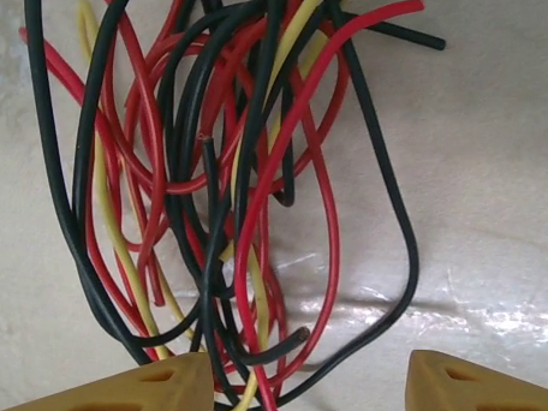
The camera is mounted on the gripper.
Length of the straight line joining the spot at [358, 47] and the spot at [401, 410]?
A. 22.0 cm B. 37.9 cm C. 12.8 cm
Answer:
C
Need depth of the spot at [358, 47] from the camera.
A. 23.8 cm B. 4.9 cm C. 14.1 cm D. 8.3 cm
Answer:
C
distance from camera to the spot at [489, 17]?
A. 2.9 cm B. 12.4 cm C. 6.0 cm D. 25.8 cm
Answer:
B
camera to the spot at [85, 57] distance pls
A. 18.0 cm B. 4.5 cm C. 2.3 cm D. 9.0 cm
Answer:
A
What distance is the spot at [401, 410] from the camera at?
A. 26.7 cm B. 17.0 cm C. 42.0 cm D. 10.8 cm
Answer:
B
